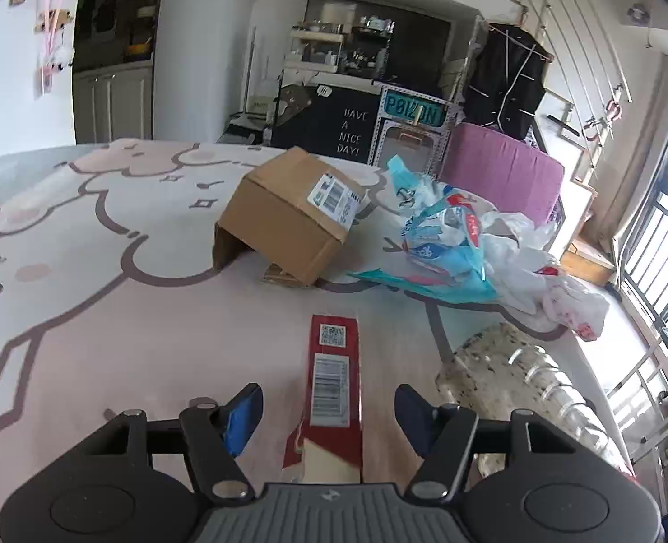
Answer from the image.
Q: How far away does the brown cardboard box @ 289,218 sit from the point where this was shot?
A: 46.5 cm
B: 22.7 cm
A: B: 22.7 cm
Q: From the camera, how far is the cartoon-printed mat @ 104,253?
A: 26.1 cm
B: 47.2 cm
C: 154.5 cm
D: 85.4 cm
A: A: 26.1 cm
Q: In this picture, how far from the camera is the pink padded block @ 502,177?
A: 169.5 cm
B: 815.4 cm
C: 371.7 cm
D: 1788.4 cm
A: A: 169.5 cm
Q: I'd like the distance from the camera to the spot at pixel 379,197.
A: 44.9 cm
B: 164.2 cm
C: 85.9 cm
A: A: 44.9 cm
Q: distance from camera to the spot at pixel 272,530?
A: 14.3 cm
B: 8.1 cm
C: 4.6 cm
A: C: 4.6 cm
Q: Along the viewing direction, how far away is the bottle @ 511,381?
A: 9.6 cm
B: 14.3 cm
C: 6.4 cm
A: B: 14.3 cm
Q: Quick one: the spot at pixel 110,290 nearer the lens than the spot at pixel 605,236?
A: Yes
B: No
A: A: Yes
